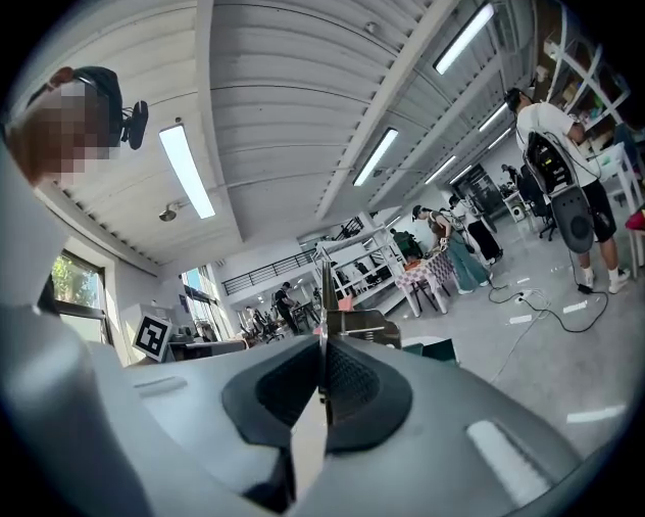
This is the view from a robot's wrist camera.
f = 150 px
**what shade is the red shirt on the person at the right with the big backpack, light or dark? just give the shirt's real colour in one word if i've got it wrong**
white

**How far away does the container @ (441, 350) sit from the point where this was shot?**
0.45 m

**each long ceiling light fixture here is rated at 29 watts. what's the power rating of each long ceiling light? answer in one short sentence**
each one is rated at 29 watts.

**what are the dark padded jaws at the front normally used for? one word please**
gripping

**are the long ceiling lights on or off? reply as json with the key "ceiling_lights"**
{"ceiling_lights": "on"}

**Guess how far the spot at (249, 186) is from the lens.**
1.99 m

